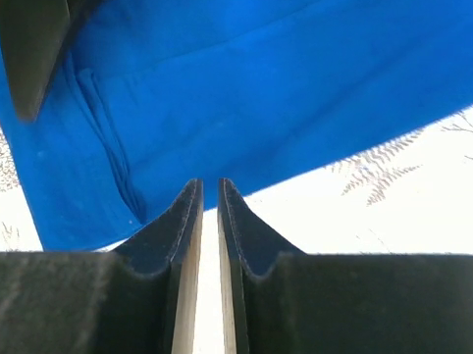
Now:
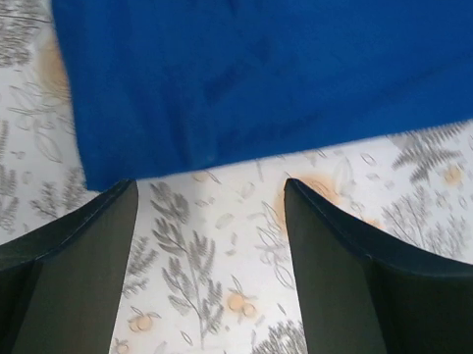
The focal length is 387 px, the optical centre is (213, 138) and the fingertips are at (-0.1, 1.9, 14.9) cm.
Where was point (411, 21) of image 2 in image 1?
[313, 51]
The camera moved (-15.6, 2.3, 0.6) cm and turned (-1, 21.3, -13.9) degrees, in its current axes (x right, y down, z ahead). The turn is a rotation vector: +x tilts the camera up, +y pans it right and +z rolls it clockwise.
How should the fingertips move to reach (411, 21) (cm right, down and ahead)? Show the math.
In image 1: (313, 51)
Lens distortion: small
Without the rotation = (313, 51) rotated by (1, -21.3, 13.9) degrees = (186, 56)
Shift in x = 186 - 411 = -225 px
Pixels from centre = 186 - 213 = -27 px
Depth = (focal length * move right - pixels from centre * move ahead) / shift = (387 * (-15.6) - (-27) * 0.6) / (-225) = (-6037.2 - (-16.2)) / (-225) = -6021 / (-225) = 26.8 cm
Right of the camera ≈ 13.9 cm
Down from the camera ≈ -8.3 cm
From the fingertips = (right, down, depth) - fingertips = (13.9, -8.3, 26.8) - (-0.1, 1.9, 14.9) = (14.0, -10.2, 11.9) cm
Is that point where the fingertips would close? no
